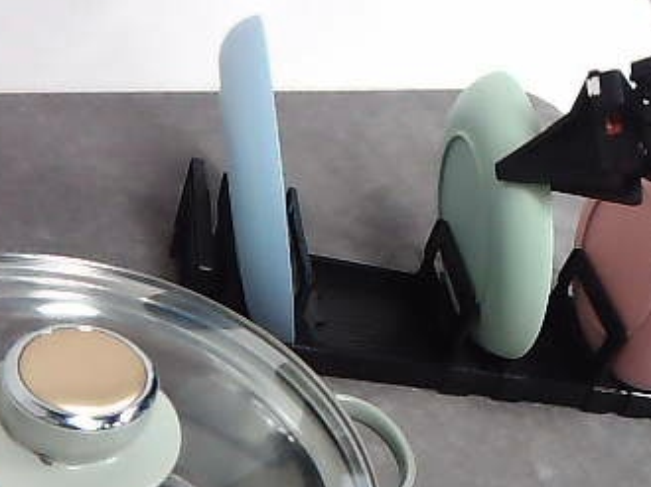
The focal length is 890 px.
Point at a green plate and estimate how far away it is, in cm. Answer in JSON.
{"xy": [502, 221], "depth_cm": 56.2}
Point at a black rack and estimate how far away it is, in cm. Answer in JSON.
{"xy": [375, 324], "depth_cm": 67.3}
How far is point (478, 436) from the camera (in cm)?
64.2
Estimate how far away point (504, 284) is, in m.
0.58
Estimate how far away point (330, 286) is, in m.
0.69
